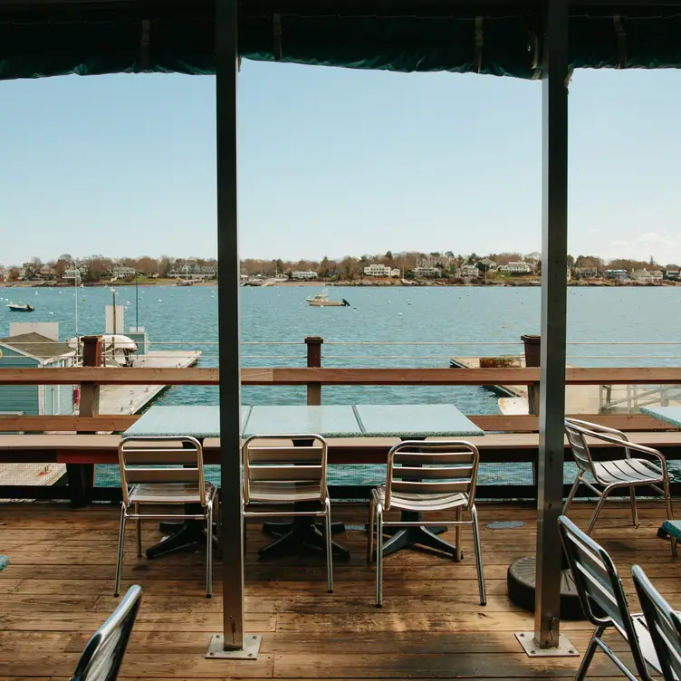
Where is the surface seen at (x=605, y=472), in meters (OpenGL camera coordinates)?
(1.37, -0.68, -3.29)

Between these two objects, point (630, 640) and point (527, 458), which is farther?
point (527, 458)

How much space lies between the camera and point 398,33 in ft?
8.34

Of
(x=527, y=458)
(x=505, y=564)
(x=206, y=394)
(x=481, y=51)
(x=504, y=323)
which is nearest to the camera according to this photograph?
(x=481, y=51)

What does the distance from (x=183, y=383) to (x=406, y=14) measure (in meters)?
2.69

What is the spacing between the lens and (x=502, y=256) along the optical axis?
3353 cm

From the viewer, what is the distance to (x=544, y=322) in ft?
7.27

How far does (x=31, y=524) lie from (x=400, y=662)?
7.88 ft

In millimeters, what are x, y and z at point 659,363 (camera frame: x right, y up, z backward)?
(17334, -1254, -34469)

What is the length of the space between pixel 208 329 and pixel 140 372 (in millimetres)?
40618

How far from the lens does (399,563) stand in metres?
3.12

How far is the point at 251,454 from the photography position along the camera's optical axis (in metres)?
2.82

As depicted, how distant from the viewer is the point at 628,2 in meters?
2.32

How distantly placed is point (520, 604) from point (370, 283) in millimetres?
32237

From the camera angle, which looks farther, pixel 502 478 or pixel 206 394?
pixel 206 394

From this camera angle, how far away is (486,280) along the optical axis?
103 feet

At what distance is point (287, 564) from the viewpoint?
10.2 feet

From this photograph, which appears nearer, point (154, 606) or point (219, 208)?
point (219, 208)

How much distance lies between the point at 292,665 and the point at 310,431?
113cm

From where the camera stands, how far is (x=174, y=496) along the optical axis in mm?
2848

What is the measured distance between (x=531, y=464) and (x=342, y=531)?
4.60 ft

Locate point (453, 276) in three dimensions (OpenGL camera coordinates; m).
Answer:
(5.35, 3.03, -30.14)

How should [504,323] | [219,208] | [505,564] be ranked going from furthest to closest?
[504,323] → [505,564] → [219,208]
